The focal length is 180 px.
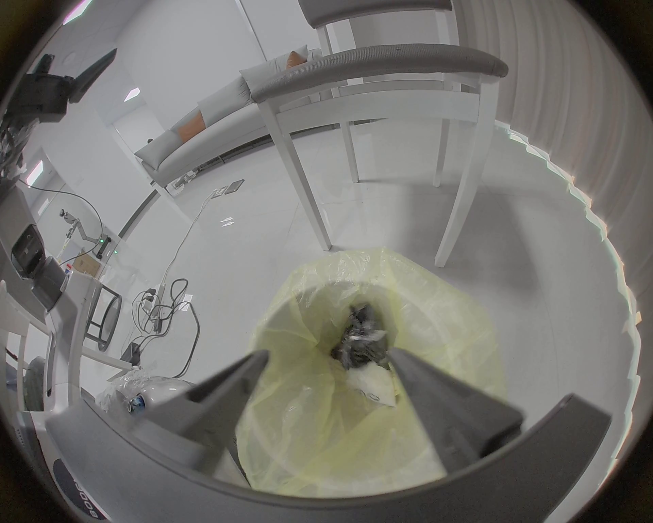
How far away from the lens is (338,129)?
1219mm

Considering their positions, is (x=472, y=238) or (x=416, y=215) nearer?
(x=472, y=238)

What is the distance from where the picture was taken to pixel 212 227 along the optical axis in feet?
2.811

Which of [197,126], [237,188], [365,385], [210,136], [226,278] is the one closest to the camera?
[365,385]

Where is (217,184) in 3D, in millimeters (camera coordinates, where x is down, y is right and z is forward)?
(-653, -914, 1267)

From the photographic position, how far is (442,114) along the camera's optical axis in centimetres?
16.4

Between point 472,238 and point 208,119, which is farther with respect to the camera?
point 208,119

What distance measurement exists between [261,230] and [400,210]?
54.5 centimetres

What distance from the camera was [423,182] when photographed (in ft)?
2.016

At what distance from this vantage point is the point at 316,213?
44.3 centimetres

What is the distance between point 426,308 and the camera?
0.159 metres

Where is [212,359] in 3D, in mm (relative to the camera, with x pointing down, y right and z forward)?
(297, -348, 442)

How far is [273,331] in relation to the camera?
0.671ft

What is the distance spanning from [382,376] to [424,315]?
17.8 cm

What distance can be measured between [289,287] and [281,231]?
490 millimetres

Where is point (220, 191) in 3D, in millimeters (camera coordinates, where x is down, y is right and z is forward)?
(-526, -784, 1136)

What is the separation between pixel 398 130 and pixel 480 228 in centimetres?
94.0

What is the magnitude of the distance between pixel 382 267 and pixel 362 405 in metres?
0.236

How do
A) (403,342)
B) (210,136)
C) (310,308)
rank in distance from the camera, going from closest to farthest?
(403,342) → (310,308) → (210,136)

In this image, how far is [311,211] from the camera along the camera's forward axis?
1.404 feet

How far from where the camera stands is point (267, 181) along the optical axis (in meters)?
0.965

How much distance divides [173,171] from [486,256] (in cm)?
284.4

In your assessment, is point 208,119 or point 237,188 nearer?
point 237,188
